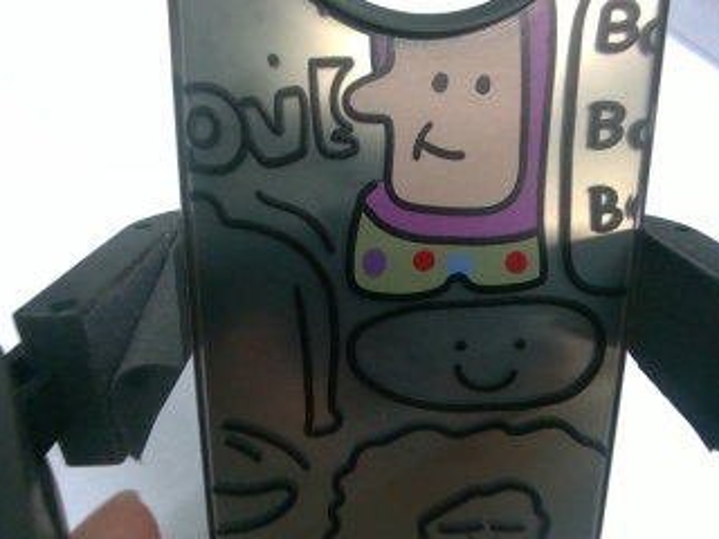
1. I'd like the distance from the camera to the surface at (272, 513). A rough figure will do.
Approximately 0.09m
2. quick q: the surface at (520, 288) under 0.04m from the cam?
No
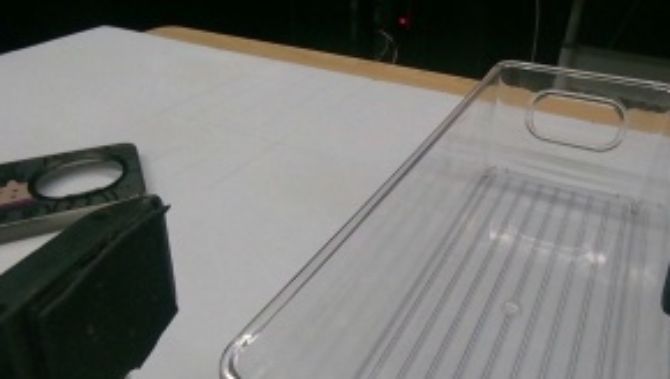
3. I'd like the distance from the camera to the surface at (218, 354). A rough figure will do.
Approximately 0.21m
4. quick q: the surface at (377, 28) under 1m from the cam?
No
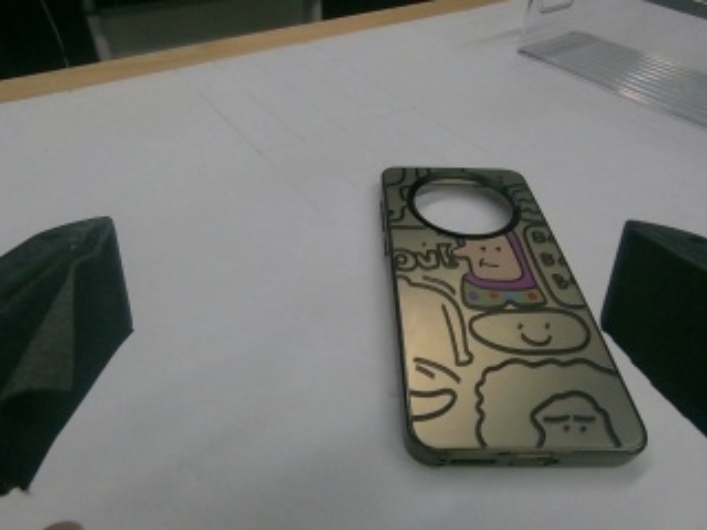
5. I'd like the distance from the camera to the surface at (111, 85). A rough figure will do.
Approximately 0.36m
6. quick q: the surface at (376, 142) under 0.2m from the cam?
No
